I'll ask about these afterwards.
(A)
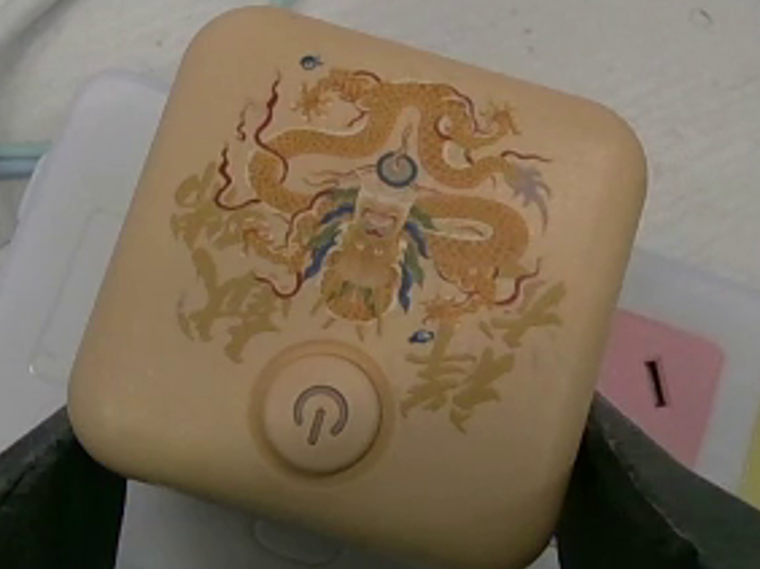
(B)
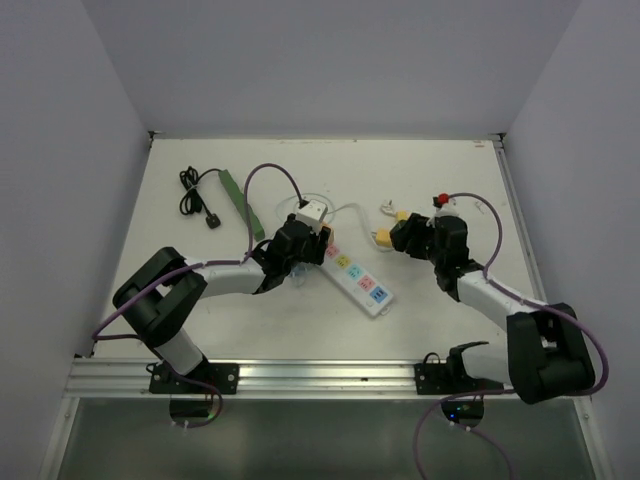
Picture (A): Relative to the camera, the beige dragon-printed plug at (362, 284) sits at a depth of 0.112 metres.
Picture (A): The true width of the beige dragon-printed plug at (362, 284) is 0.054 metres.
